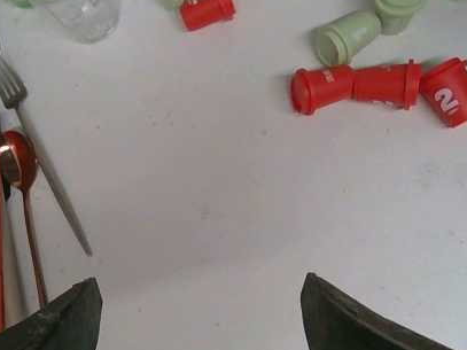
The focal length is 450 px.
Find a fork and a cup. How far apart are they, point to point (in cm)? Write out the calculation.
Fork: at (10, 90), depth: about 43.8 cm
Cup: at (342, 38), depth: about 33.6 cm
Gap across the image: about 28.7 cm
Depth gap = 43.8 - 33.6 = 10.2 cm
Total distance = sqrt(gap across the image^2 + depth gap^2) = sqrt(28.7^2 + 10.2^2) = 30.5 cm
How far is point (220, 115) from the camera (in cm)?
38.3
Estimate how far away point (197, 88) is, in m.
0.393
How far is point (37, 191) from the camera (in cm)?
41.4
